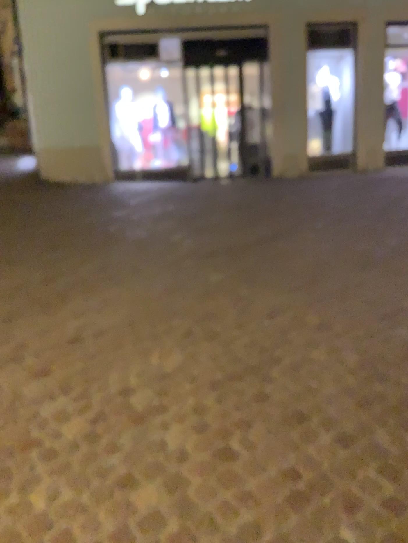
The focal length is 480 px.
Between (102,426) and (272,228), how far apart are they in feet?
10.7

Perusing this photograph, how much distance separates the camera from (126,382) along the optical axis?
92.8 inches

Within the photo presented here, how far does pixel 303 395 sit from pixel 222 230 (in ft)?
9.21

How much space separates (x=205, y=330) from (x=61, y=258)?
1.81m

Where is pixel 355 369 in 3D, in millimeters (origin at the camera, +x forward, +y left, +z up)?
(2452, -774, -502)

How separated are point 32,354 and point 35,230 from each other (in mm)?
2628

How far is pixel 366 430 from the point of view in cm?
202

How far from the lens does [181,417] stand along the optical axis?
6.89 feet

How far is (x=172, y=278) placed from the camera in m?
3.65

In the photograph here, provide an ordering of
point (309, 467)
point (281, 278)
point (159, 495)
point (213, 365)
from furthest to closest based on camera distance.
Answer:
point (281, 278) → point (213, 365) → point (309, 467) → point (159, 495)

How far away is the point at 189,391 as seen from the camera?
228 centimetres

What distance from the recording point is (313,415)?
2.11 metres

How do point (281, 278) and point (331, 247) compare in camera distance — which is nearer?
point (281, 278)

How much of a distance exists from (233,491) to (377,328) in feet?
5.11

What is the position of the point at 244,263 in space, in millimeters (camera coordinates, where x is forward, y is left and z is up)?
(3944, -333, 71)

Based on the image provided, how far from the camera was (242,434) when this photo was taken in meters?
1.99

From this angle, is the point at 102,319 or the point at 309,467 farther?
the point at 102,319

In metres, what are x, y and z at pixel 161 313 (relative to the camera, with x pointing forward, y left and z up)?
(3.09, 0.28, -0.27)

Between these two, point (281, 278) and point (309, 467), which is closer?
point (309, 467)

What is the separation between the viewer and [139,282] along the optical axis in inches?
141

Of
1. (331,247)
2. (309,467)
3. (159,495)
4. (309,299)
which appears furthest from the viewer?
(331,247)

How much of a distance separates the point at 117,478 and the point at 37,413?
576mm

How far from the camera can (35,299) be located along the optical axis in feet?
10.9
